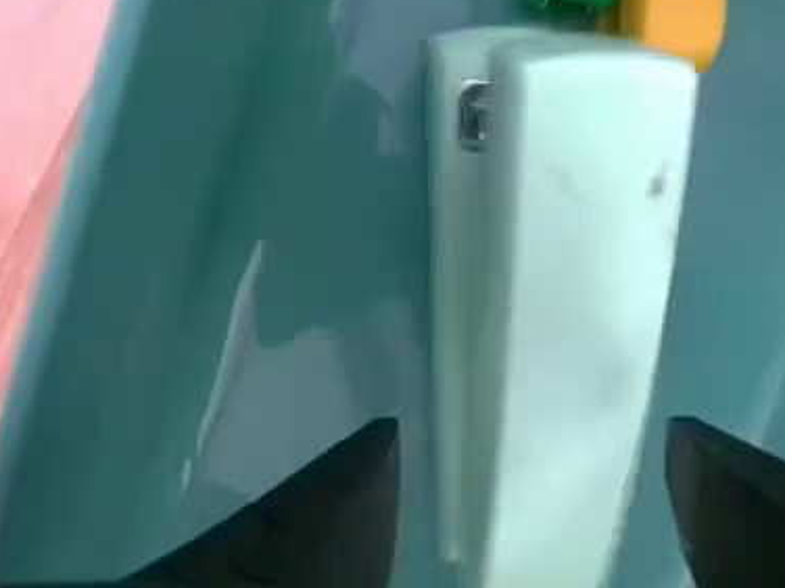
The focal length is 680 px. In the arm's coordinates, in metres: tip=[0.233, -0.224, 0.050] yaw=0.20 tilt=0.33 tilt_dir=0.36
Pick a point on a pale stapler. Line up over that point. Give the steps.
Pale stapler: pixel (556, 315)
Going straight down, the gripper lands at: (529, 439)
Gap right in the picture ≈ 0.003 m
Gap up in the picture ≈ 0.021 m
Picture right, in the arm's axes = (cos(yaw), sin(yaw)) = (cos(0.20), sin(0.20)) = (0.980, 0.199)
Picture up, in the arm's axes = (-sin(yaw), cos(yaw)) = (-0.199, 0.980)
Move = gap right · picture right + gap up · picture up = 0.003 · (0.980, 0.199) + 0.021 · (-0.199, 0.980) = (-0.001, 0.021) m
Target = tip + move = (0.233, -0.224) + (-0.001, 0.021) = (0.232, -0.203) m
Distance to move = √((-0.001)² + 0.021²) = 0.021 m
Lined up to begin with (within 0.02 m)? 0.021 ≥ 0.02, so no
